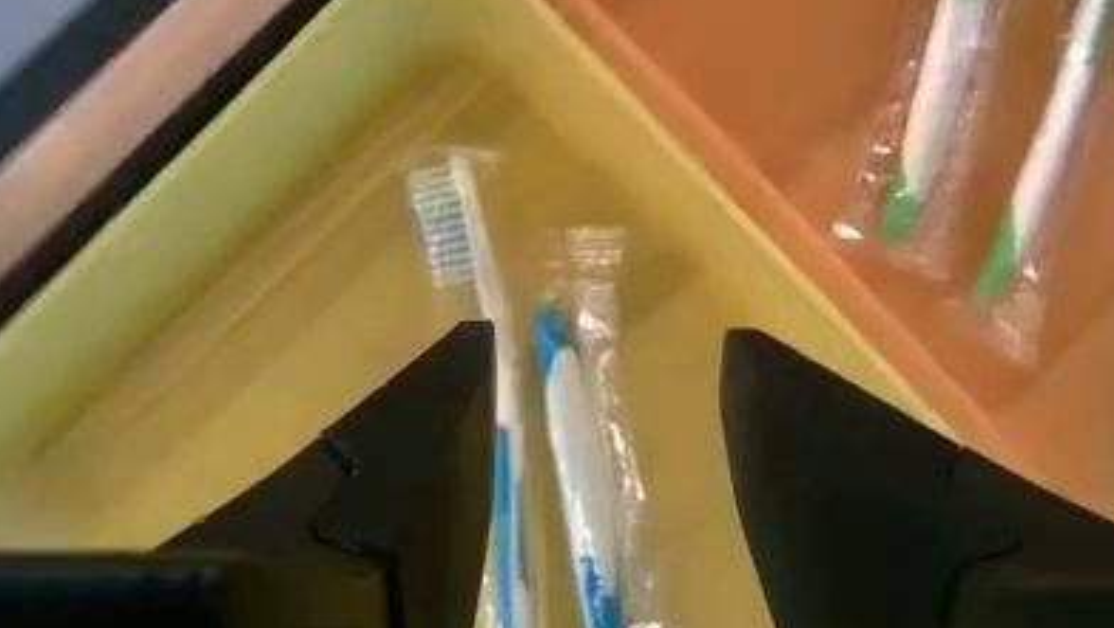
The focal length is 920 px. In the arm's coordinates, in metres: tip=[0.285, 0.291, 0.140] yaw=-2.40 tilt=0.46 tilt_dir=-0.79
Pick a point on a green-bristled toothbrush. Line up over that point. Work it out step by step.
Green-bristled toothbrush: at (956, 35)
Going straight down, the gripper lands at: (581, 356)
Error right in the picture ≈ 0.087 m
Error up in the picture ≈ 0.075 m
Picture right, in the arm's axes = (cos(yaw), sin(yaw)) = (cos(-2.40), sin(-2.40)) = (-0.737, -0.675)
Picture up, in the arm's axes = (-sin(yaw), cos(yaw)) = (0.675, -0.737)
Move = error right · picture right + error up · picture up = 0.087 · (-0.737, -0.675) + 0.075 · (0.675, -0.737) = (-0.013, -0.114) m
New position = tip + move = (0.285, 0.291) + (-0.013, -0.114) = (0.272, 0.177) m
Length of the move = √((-0.013)² + (-0.114)²) = 0.115 m
Lined up before the move (within 0.02 m)? 0.115 ≥ 0.02, so no
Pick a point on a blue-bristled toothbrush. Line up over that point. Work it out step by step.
Blue-bristled toothbrush: at (575, 433)
Going straight down, the gripper lands at: (581, 356)
Error right in the picture ≈ -0.002 m
Error up in the picture ≈ -0.018 m
Picture right, in the arm's axes = (cos(yaw), sin(yaw)) = (cos(-2.40), sin(-2.40)) = (-0.737, -0.675)
Picture up, in the arm's axes = (-sin(yaw), cos(yaw)) = (0.675, -0.737)
Move = error right · picture right + error up · picture up = -0.002 · (-0.737, -0.675) + (-0.018) · (0.675, -0.737) = (-0.011, 0.015) m
New position = tip + move = (0.285, 0.291) + (-0.011, 0.015) = (0.274, 0.306) m
Length of the move = √((-0.011)² + 0.015²) = 0.019 m
Lined up before the move (within 0.02 m)? 0.019 < 0.02, so yes
